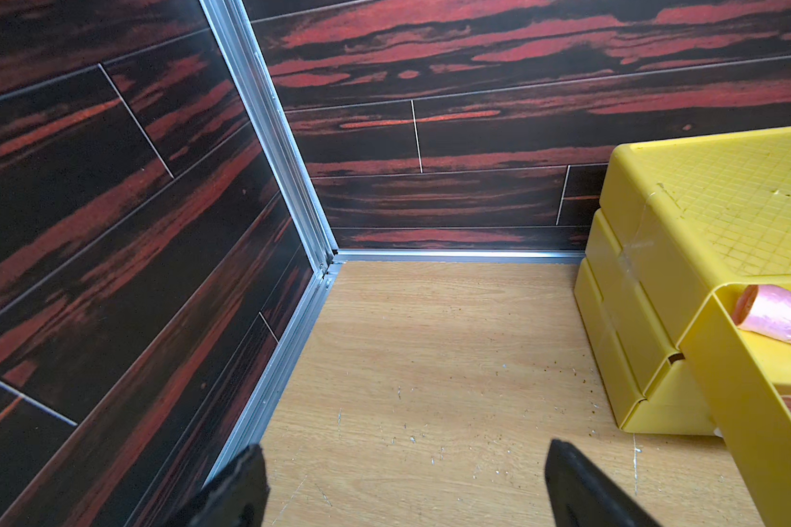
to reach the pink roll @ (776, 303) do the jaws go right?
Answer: yes
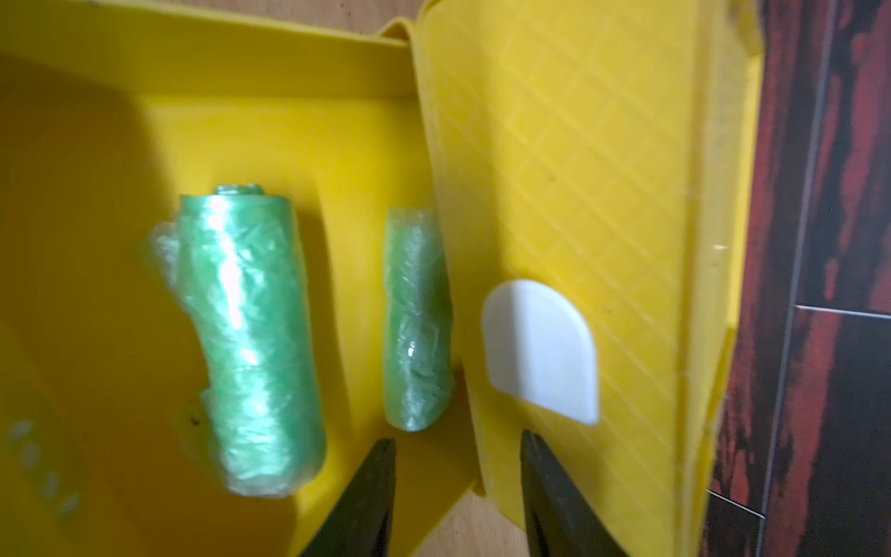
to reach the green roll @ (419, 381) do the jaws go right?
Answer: no
